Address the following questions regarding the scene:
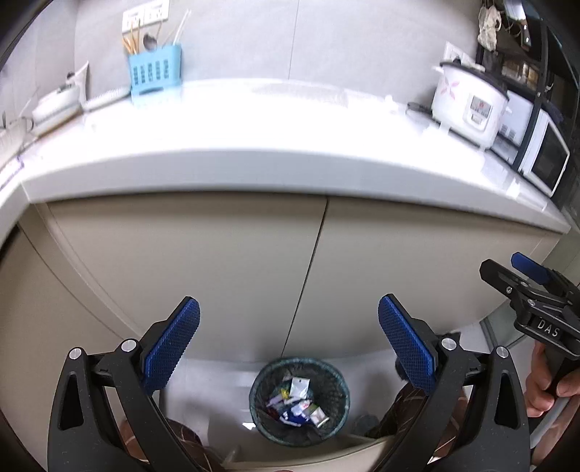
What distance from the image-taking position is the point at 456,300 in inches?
18.71

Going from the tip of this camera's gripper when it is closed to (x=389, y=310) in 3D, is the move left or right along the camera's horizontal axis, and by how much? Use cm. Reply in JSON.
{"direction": "right", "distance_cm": 5.0}

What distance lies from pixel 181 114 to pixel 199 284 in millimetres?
238

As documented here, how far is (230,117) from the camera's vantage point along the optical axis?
0.205m

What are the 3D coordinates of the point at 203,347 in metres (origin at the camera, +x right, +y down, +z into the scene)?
(-0.240, 0.308, 0.544)

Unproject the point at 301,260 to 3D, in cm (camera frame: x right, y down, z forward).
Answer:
(1.6, 2.7, 28.1)

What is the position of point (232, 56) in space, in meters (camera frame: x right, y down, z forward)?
(-0.156, -0.515, 0.460)

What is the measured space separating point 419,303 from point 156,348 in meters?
0.520

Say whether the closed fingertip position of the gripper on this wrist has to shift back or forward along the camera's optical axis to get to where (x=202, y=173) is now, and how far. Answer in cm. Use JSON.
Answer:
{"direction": "forward", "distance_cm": 3.4}

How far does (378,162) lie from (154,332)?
191 mm

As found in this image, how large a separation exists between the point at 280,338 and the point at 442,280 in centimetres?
38.7

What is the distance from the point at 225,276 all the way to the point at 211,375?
663mm

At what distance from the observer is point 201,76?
48.9cm

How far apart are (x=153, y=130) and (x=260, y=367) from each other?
0.843 metres

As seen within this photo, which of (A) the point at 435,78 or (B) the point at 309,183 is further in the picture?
(A) the point at 435,78

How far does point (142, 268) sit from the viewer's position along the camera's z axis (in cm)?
27.5

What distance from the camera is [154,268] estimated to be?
0.902 ft

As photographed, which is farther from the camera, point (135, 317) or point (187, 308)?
point (135, 317)

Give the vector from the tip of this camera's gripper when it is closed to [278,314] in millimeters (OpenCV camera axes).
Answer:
(-17, 106, 264)

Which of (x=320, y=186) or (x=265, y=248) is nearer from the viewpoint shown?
(x=320, y=186)

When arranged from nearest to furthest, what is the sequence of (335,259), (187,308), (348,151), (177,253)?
(187,308) < (348,151) < (177,253) < (335,259)

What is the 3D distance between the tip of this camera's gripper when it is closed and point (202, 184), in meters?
0.115

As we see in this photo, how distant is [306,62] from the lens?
492 mm

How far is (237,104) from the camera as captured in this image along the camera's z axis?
0.832 feet

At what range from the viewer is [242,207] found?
0.216m

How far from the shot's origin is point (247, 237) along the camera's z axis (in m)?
0.247

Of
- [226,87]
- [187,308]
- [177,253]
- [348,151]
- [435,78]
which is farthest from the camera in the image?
[435,78]
